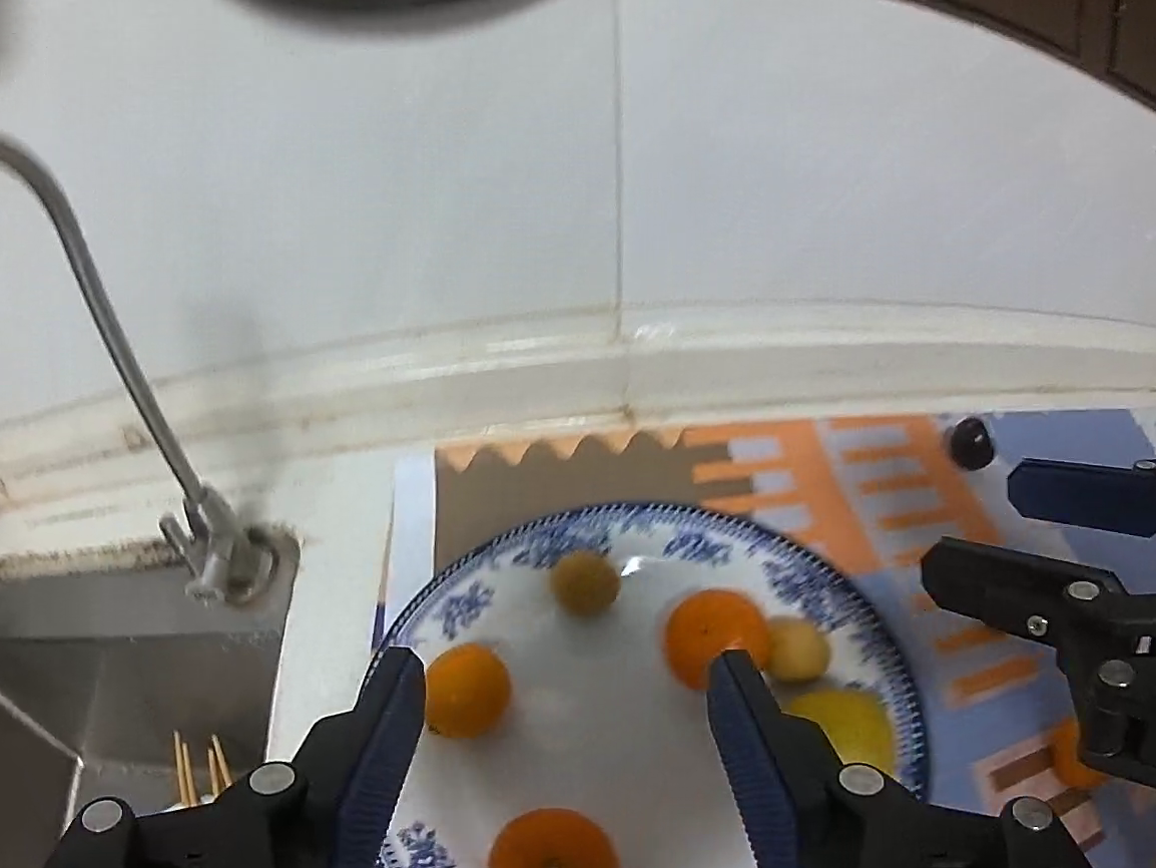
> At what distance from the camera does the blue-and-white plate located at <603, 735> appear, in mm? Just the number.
218
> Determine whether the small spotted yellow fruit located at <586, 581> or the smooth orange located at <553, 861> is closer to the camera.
smooth orange
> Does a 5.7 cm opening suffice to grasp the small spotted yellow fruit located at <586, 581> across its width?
Yes.
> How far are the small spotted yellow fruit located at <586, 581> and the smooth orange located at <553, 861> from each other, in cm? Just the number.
11.4
